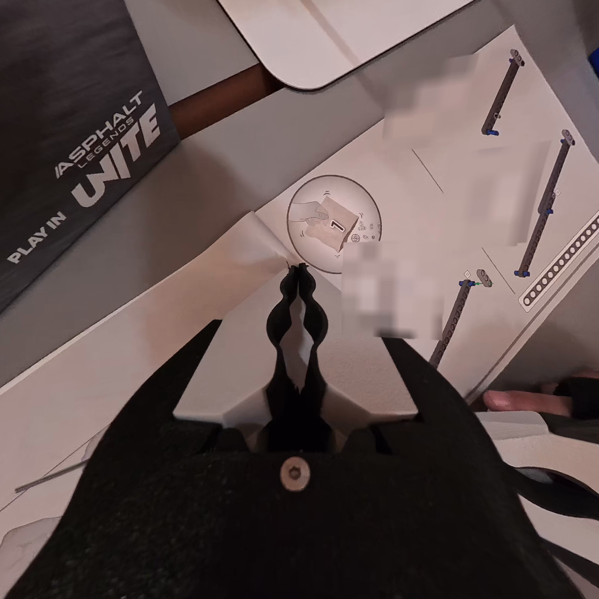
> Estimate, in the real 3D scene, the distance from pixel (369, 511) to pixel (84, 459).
Around 15.4cm, point to point.
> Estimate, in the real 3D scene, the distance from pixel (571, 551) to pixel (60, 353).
Around 26.8cm, point to point.
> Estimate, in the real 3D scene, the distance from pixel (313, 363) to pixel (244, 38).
Around 21.1cm, point to point.
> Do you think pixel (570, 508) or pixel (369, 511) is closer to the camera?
Pixel (369, 511) is closer.
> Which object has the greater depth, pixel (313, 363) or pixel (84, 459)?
Pixel (84, 459).
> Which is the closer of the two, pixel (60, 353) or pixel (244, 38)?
Going with pixel (60, 353).
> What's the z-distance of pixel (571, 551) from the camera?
Around 12.0cm.
